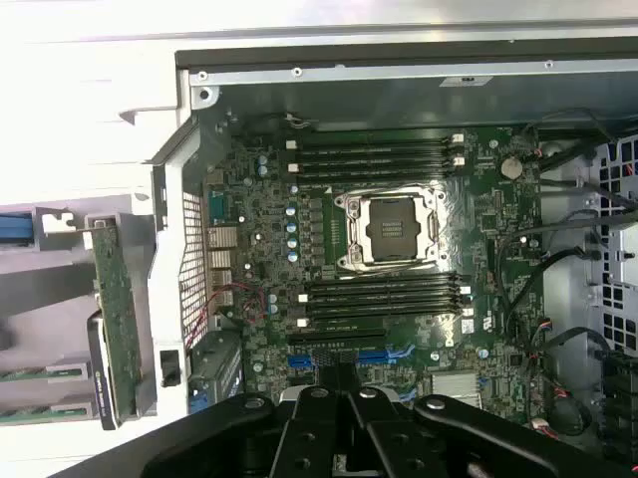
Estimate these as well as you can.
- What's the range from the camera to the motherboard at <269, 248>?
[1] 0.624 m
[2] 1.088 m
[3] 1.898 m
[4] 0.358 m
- [4]
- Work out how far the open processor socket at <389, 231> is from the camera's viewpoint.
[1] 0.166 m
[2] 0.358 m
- [2]
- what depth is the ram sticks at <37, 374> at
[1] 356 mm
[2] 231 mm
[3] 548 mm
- [1]
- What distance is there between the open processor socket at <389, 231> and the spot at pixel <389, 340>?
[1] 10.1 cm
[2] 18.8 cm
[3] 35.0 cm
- [1]
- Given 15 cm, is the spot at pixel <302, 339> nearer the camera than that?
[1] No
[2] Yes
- [1]
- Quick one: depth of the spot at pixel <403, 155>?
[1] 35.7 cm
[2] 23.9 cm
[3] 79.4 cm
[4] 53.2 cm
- [1]
